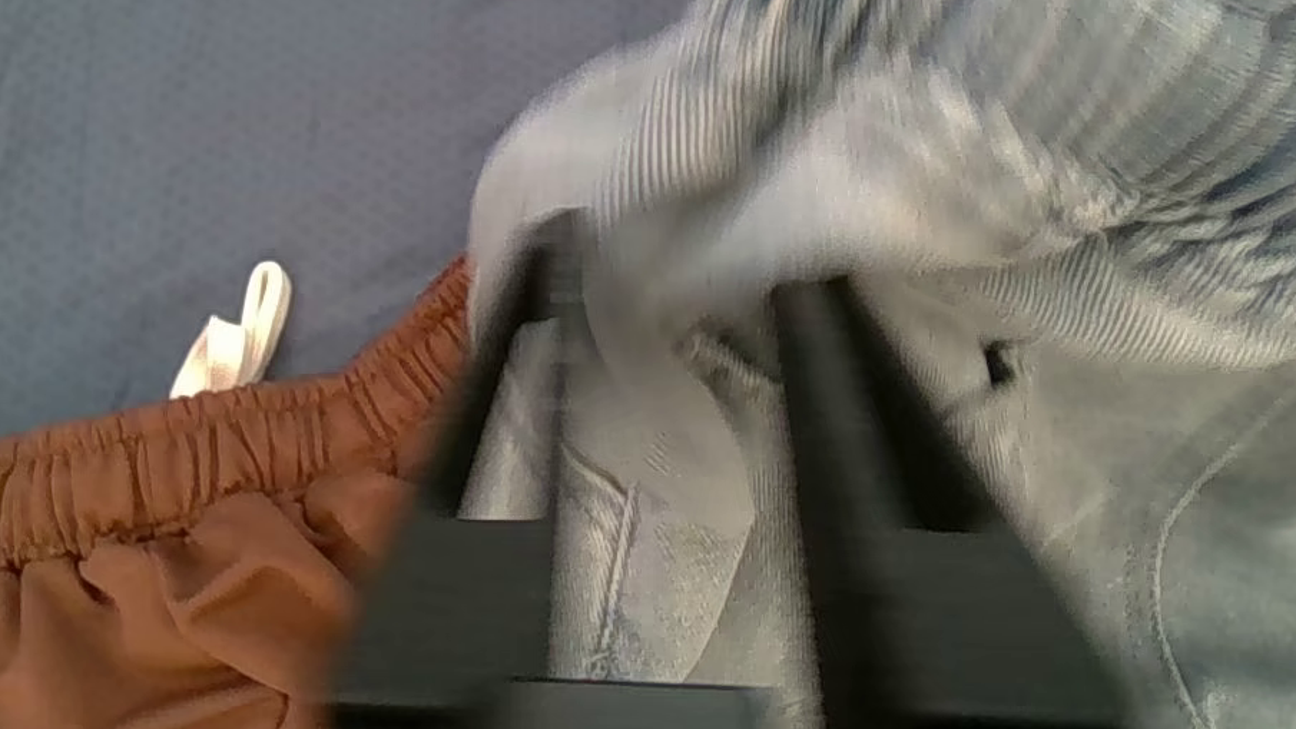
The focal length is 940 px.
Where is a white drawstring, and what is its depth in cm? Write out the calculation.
Location: (238, 338)
Edge pixels: (207, 319), (271, 357)
Apparent size = √((271 - 207)² + (357 - 319)²) = 74 px
True size ≈ 2.6 cm
Distance from the camera = focal length · true size / apparent size = 940 · 2.6 / 74 = 33.0 cm
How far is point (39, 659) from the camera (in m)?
0.269
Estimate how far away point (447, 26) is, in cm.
43.3
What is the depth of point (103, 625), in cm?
27.6
